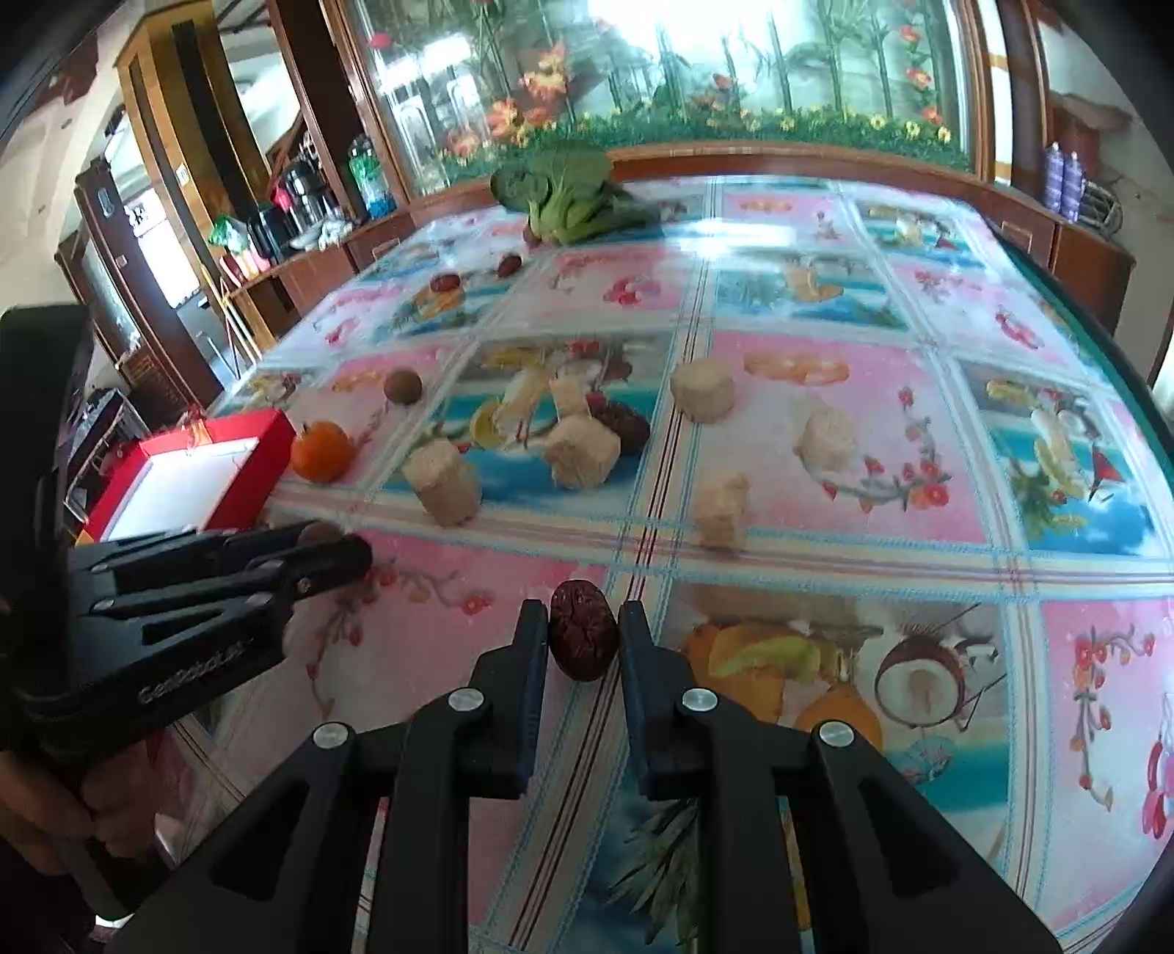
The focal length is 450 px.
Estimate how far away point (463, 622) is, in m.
0.149
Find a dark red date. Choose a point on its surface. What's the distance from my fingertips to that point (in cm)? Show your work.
Where the fingertips would meet: pixel (585, 621), depth ≈ 12.9 cm
Dark red date: pixel (584, 640), depth ≈ 11.5 cm
Forward = object depth − fingertip depth = 11.5 − 12.9 = -1.4 cm
Right of the fingertips ≈ 0.0 cm
Down from the fingertips ≈ 0.1 cm
Distance = √(forward² + right² + down²) = √((-1.4)² + 0.0² + 0.1²) = 1.4 cm
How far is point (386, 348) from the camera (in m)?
0.316
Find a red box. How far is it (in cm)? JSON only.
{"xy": [199, 477], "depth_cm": 25.8}
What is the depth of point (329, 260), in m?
1.188
